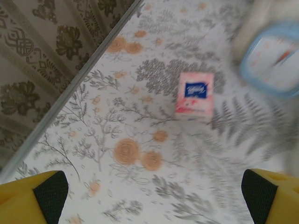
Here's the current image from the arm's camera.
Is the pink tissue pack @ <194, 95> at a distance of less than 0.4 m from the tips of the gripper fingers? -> Yes.
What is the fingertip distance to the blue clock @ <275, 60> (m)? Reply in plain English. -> The Euclidean distance from the gripper fingertips to the blue clock @ <275, 60> is 0.250 m.
